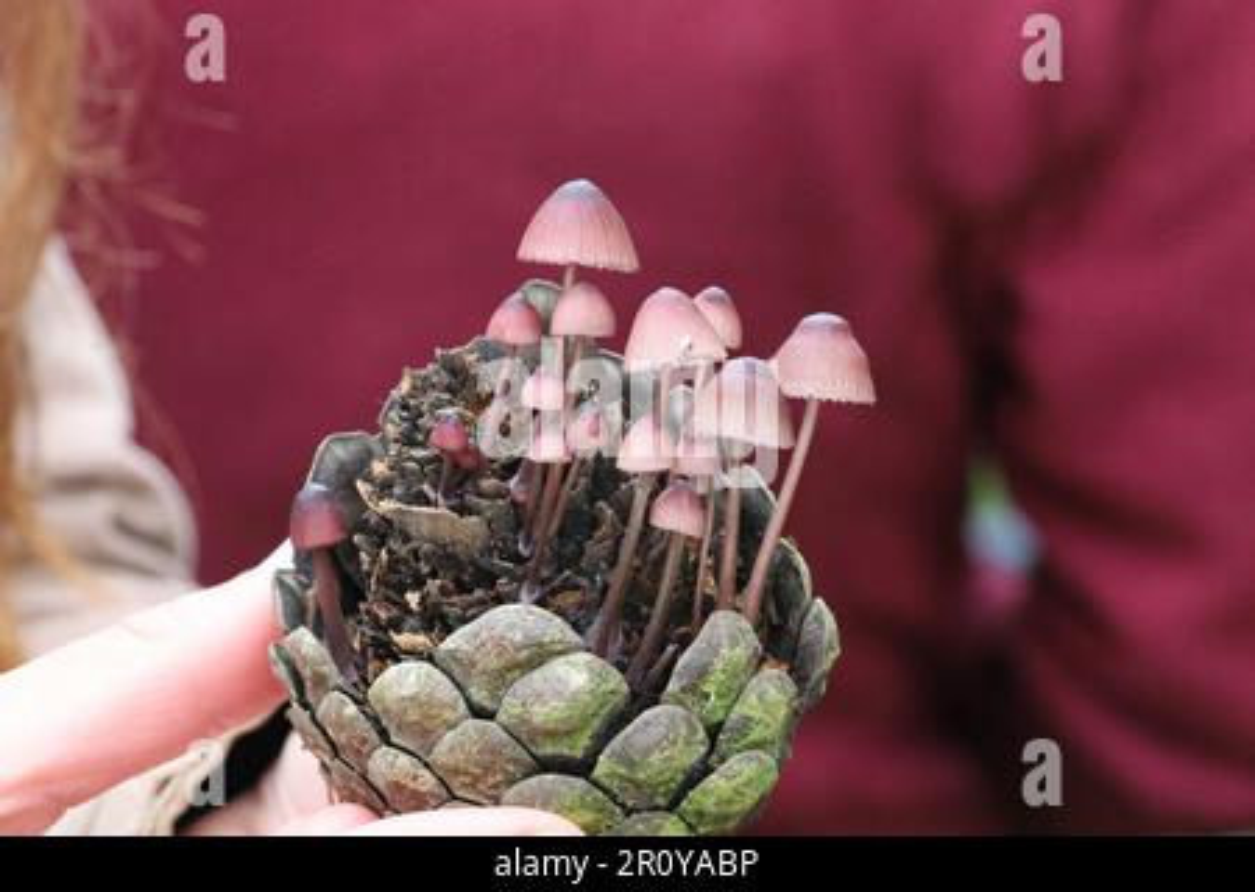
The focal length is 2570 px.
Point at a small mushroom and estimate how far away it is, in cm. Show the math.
Location: (732, 341)
Edges: (695, 628), (720, 288)
Size in the image = sqrt((720 - 695)**2 + (628 - 288)**2) = 341 px
Actual size ~ 5.4 cm
Distance from the camera = focal length * actual size / size in the image = 2570 * 5.4 / 341 = 40.7 cm
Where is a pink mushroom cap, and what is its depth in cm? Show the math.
Location: (578, 232)
Edges: (528, 224), (634, 246)
Size in the image = sqrt((634 - 528)**2 + (246 - 224)**2) = 108 px
Actual size ~ 1.7 cm
Distance from the camera = focal length * actual size / size in the image = 2570 * 1.7 / 108 = 40.5 cm
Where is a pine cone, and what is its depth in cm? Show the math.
Location: (522, 642)
Edges: (294, 542), (785, 742)
Size in the image = sqrt((785 - 294)**2 + (742 - 542)**2) = 530 px
Actual size ~ 8.3 cm
Distance from the camera = focal length * actual size / size in the image = 2570 * 8.3 / 530 = 40.2 cm
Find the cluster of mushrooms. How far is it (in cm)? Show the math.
Location: (651, 444)
Edges: (299, 544), (857, 344)
Size in the image = sqrt((857 - 299)**2 + (544 - 344)**2) = 593 px
Actual size ~ 9.2 cm
Distance from the camera = focal length * actual size / size in the image = 2570 * 9.2 / 593 = 39.9 cm
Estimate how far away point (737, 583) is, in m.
0.421
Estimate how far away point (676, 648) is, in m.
0.408
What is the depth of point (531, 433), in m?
0.409
